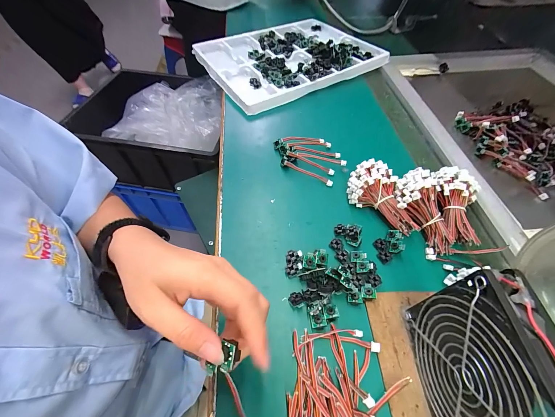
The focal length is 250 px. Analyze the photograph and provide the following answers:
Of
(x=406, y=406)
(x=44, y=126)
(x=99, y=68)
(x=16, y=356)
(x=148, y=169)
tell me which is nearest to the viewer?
(x=16, y=356)

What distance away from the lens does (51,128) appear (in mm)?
257

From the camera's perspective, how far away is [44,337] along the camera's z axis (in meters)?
0.175

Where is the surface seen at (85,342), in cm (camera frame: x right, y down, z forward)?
(-15.3, 10.6, 19.8)

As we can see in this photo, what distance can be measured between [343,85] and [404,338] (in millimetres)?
483

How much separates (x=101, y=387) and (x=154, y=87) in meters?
0.906

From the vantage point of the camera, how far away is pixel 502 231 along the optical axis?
31.9 cm

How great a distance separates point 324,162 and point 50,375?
1.183ft

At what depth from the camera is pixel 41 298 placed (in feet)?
0.581

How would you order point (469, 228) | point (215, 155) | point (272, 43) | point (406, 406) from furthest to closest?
point (215, 155)
point (272, 43)
point (469, 228)
point (406, 406)

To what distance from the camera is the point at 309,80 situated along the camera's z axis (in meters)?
0.495

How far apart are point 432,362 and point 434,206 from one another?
7.11 inches

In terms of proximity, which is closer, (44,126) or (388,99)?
(44,126)

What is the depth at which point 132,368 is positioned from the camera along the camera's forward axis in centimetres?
23.9

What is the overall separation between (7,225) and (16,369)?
97mm

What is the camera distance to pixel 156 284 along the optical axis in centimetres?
16.6

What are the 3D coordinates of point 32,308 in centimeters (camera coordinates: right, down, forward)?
(-16.8, 6.8, 17.1)

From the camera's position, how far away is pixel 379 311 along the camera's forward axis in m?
0.263

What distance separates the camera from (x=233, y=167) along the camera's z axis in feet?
1.239

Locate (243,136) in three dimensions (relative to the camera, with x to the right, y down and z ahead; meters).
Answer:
(-0.059, -0.122, 0.426)

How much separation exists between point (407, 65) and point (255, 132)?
1.419 feet

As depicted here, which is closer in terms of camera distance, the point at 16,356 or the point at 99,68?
the point at 16,356

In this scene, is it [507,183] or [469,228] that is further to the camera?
[507,183]
